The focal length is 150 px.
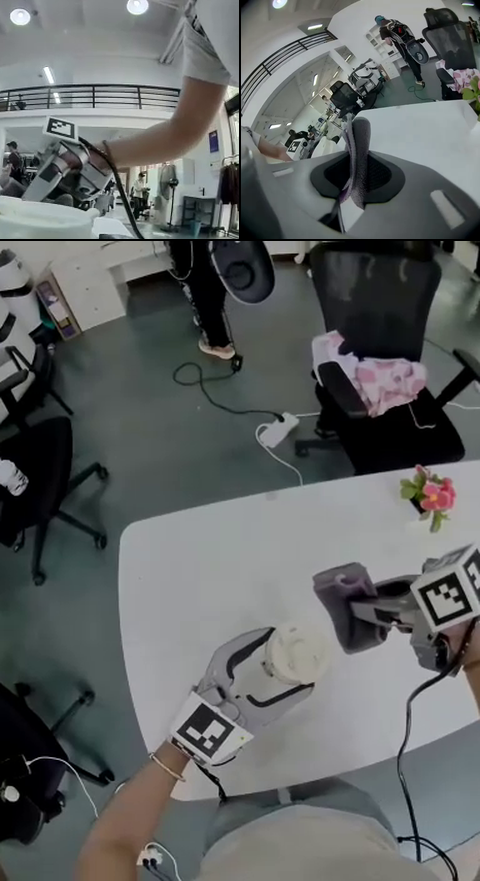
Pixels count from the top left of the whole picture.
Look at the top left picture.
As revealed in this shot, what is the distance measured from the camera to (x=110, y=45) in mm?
5580

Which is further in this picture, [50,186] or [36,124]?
[36,124]

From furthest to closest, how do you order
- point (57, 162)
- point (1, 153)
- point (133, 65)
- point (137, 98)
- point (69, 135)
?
point (133, 65)
point (137, 98)
point (1, 153)
point (69, 135)
point (57, 162)

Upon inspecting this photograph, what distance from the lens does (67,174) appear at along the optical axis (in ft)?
0.784

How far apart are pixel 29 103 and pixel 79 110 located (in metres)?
1.865

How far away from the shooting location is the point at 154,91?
5200 mm

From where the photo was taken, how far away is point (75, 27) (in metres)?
5.437

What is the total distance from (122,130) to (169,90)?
6.655 feet

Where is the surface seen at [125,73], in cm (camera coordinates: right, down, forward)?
(23.1, -148.9, 556.8)

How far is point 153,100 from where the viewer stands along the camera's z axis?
5.051 m

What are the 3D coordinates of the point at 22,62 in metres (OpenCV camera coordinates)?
(-3.162, -2.265, 4.902)

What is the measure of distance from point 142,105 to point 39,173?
486.6 cm

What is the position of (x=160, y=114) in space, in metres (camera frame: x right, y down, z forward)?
(1.033, -0.131, 4.411)

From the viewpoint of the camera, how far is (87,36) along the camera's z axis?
5.469m

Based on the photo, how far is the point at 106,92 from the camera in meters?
4.788

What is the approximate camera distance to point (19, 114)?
12.298 feet

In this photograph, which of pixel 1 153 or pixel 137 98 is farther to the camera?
pixel 137 98

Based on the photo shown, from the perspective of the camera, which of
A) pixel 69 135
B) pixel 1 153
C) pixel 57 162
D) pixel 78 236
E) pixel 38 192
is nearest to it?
pixel 78 236

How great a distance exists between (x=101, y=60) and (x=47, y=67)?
2.306 meters

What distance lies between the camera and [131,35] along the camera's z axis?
5719 mm

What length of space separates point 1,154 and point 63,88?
271.7cm

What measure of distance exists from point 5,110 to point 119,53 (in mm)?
4209

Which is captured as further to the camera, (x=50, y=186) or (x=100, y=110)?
(x=100, y=110)
